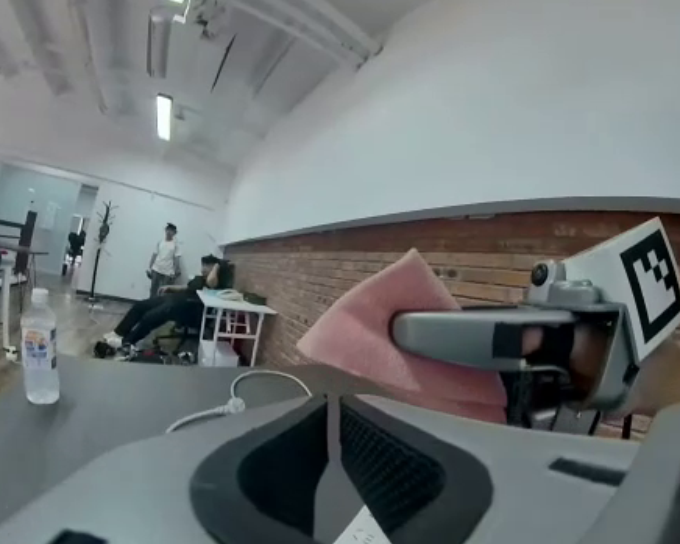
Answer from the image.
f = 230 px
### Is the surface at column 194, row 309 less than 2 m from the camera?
no

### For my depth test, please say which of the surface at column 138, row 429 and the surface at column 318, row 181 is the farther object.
surface at column 318, row 181

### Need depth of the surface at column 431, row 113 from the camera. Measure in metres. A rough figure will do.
0.9

